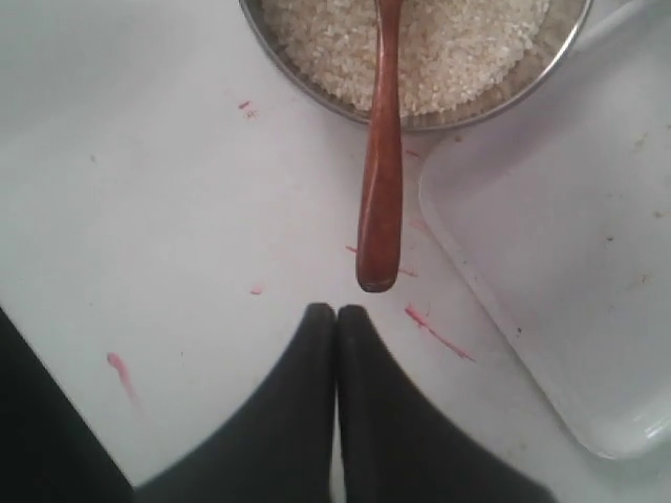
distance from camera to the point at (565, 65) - 27.6 centimeters
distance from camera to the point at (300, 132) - 26.9 centimeters
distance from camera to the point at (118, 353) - 26.6 centimeters
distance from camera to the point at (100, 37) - 26.3 centimeters
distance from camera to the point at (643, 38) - 27.9 centimeters
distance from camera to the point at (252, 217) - 26.9 centimeters
